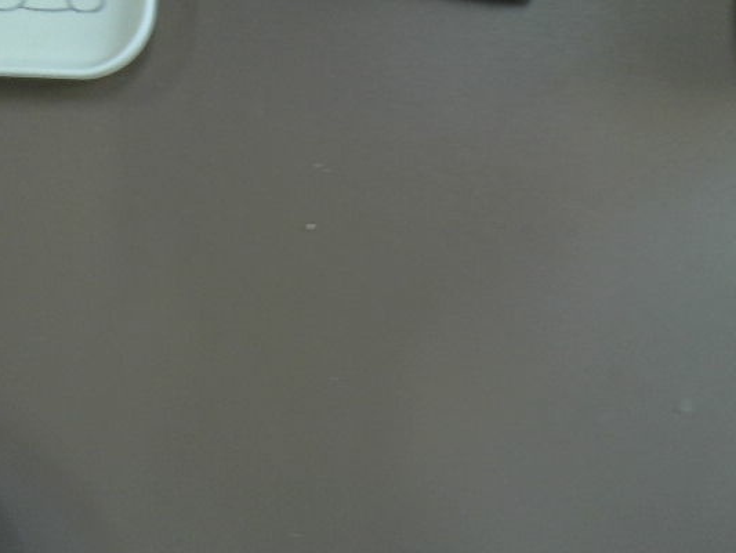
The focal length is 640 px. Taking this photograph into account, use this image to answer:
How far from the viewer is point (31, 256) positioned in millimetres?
305

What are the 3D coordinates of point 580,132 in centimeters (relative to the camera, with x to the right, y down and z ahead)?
(9.6, -6.5, 29.5)

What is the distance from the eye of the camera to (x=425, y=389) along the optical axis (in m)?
0.291

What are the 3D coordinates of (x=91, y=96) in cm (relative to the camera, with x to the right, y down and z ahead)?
(-13.3, -8.7, 30.7)

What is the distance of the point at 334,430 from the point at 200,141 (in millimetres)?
150

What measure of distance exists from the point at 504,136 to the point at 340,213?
0.273ft

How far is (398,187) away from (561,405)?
0.405 ft

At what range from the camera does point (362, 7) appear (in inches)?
11.94

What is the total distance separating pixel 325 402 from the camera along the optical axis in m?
0.293

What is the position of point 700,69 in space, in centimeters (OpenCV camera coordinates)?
(15.0, -9.3, 29.4)

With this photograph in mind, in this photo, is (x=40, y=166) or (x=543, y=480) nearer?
(x=543, y=480)

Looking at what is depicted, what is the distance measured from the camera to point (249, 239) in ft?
0.984

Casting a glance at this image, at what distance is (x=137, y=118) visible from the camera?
0.306m

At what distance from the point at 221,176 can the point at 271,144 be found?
0.028 m

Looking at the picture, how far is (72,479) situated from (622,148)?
298mm

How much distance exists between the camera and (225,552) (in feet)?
0.958

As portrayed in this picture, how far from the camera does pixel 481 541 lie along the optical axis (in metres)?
0.286

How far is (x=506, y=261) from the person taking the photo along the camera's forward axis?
293 millimetres

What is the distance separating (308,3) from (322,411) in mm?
191
